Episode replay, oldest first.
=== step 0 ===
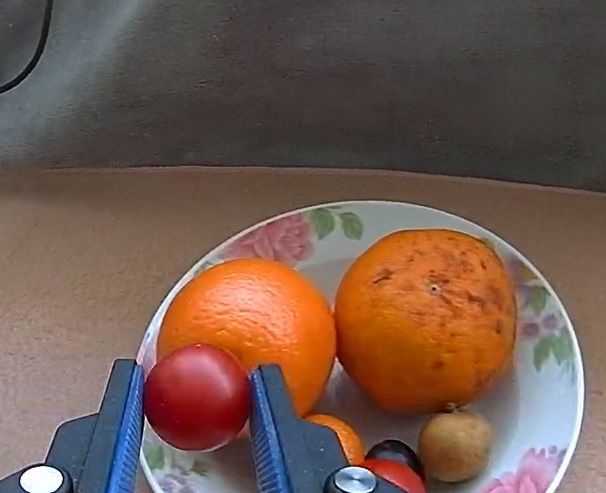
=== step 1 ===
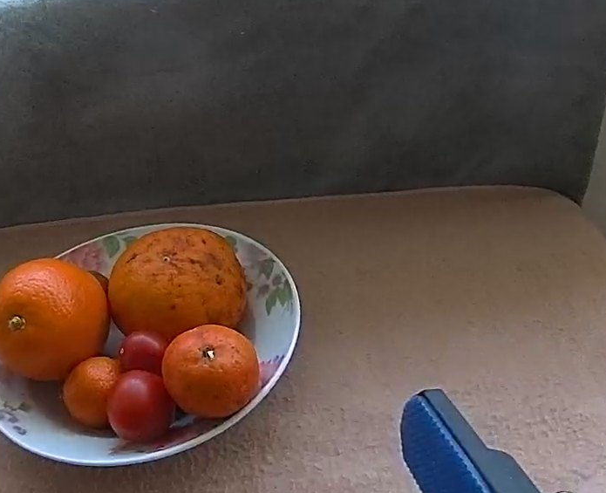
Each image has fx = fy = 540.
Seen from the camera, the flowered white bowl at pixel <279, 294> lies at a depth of 29.1 centimetres.
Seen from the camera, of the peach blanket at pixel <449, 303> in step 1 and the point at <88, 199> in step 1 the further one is the point at <88, 199> in step 1.
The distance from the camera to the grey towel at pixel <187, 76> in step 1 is 32.7 centimetres.
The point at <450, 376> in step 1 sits 27.1 centimetres from the camera.
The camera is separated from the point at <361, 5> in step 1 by 30.7 centimetres.
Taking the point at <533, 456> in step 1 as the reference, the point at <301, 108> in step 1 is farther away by 12.3 centimetres.
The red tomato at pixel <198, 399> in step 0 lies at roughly 11.0 centimetres from the camera.
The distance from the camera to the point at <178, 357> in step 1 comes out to 21.7 centimetres.
